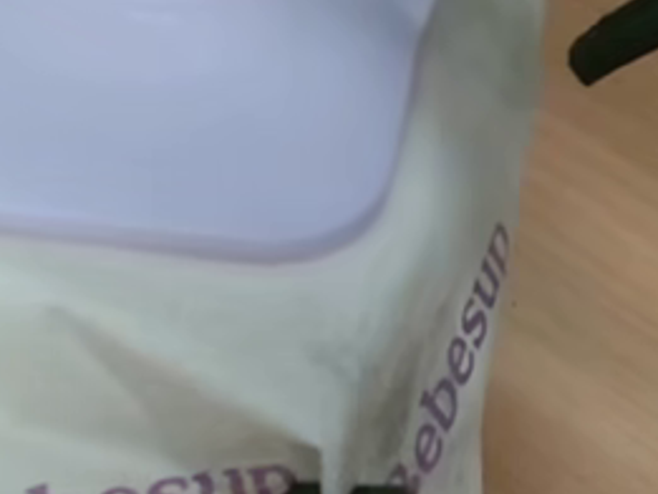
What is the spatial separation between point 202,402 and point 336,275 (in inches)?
0.91

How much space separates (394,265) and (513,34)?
0.224 feet

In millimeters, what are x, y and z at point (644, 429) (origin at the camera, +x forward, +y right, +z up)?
(217, 72, -42)

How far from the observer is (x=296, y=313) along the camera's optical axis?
0.126 m

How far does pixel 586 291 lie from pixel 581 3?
99mm

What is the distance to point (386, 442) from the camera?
133mm

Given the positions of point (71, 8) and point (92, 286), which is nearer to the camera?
point (92, 286)

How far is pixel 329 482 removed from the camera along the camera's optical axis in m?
0.123

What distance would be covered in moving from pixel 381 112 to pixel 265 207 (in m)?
0.024

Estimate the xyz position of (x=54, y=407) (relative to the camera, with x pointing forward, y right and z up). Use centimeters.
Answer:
(12.3, -3.3, -1.9)

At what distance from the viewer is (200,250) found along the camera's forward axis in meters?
0.128

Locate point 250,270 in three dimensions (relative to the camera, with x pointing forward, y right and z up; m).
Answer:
(0.128, -0.010, -0.003)

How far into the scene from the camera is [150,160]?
132 mm

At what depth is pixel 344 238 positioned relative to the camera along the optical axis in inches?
5.15

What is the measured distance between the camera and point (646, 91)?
10.72 inches

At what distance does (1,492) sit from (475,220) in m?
0.076

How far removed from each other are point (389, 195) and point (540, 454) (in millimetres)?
98

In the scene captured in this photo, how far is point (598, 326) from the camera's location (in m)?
0.229

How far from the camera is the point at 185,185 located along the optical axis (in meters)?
0.131
